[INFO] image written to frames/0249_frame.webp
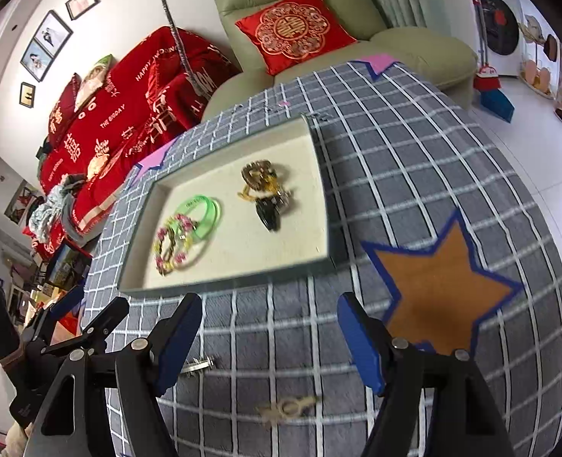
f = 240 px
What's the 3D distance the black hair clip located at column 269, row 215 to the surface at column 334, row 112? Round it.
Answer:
20 centimetres
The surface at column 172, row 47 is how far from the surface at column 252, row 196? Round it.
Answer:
148 centimetres
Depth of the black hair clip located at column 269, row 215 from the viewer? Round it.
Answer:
24 centimetres
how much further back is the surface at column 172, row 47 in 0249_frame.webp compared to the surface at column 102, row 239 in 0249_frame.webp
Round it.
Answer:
59 centimetres
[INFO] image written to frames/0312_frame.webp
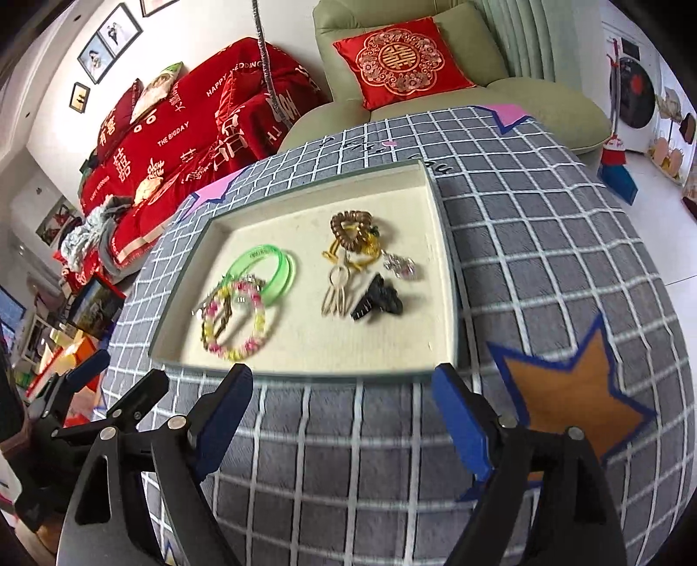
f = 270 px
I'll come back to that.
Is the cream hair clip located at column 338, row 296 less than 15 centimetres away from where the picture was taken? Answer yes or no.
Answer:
No
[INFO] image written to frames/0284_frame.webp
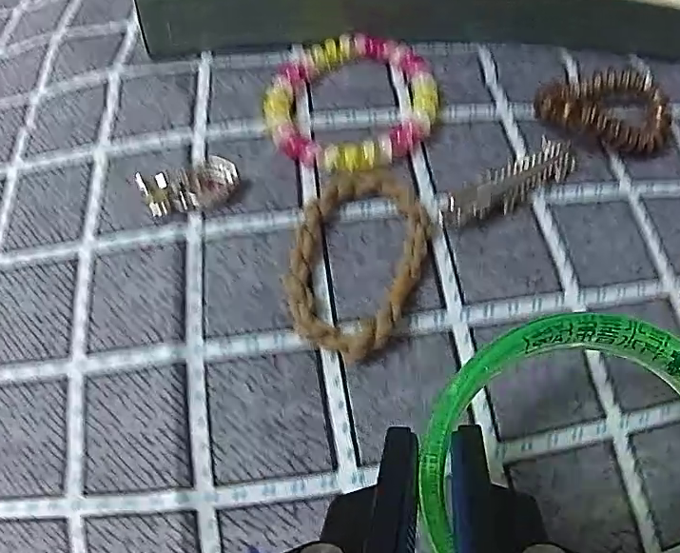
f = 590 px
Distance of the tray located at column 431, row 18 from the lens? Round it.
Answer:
23 centimetres
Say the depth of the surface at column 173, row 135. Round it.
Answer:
22 centimetres
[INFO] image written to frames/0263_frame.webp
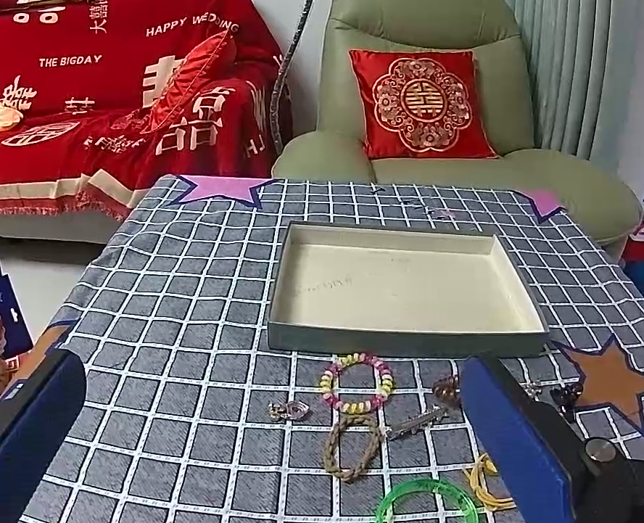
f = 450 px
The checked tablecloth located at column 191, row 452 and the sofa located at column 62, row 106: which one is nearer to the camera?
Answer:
The checked tablecloth
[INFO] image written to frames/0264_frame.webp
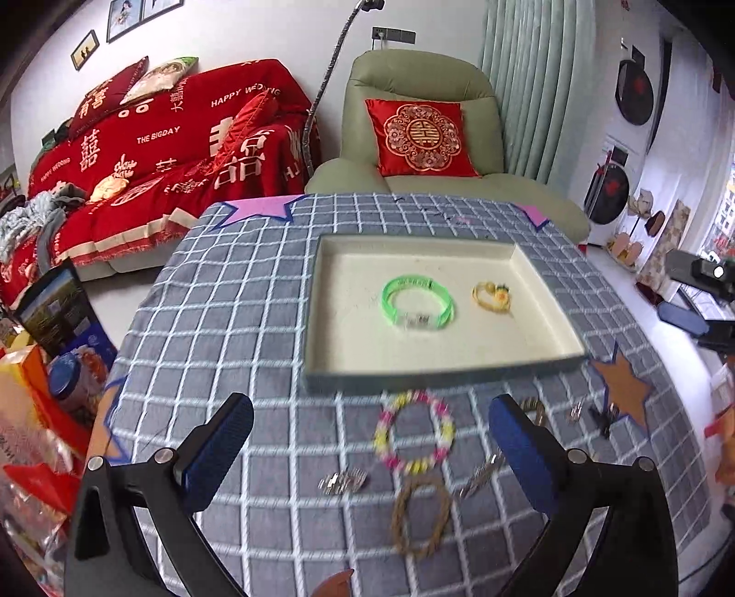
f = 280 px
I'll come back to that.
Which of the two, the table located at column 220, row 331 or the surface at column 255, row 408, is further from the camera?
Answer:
The table located at column 220, row 331
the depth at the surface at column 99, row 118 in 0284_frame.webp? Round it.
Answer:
22 centimetres
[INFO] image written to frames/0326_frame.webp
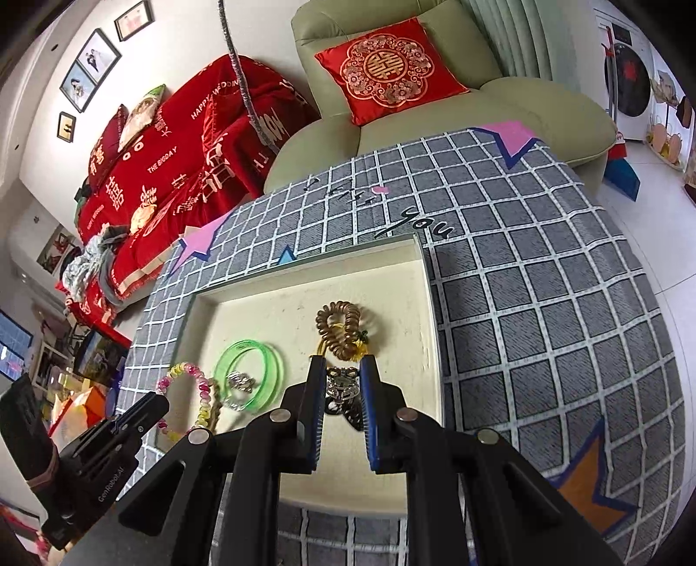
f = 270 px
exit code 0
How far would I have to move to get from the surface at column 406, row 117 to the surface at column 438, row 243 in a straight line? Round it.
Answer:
63 centimetres
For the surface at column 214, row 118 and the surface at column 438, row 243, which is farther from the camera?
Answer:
The surface at column 214, row 118
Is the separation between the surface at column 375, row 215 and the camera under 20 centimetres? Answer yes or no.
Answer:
No
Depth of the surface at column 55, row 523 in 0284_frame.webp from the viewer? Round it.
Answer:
14 centimetres
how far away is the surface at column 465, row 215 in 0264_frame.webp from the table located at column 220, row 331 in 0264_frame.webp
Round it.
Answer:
46 centimetres
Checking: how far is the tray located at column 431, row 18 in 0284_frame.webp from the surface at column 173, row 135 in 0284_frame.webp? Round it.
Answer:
12 centimetres
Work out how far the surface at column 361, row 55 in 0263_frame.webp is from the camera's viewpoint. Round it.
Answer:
133 centimetres
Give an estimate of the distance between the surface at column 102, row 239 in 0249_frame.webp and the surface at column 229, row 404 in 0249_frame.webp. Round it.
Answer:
49 centimetres
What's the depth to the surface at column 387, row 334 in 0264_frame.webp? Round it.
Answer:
28 centimetres
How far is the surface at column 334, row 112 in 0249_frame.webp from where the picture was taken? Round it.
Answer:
32 centimetres
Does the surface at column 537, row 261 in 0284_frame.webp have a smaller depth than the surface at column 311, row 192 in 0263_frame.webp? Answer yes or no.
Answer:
Yes
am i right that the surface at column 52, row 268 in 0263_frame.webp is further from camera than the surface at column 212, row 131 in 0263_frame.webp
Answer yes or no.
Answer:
Yes
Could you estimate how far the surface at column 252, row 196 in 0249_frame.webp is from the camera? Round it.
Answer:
29 centimetres
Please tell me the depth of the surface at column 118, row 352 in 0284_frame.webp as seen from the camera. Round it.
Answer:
17 centimetres
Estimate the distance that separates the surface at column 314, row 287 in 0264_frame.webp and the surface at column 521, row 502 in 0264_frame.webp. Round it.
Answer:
29 centimetres
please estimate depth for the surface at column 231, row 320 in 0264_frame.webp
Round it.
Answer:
29 centimetres
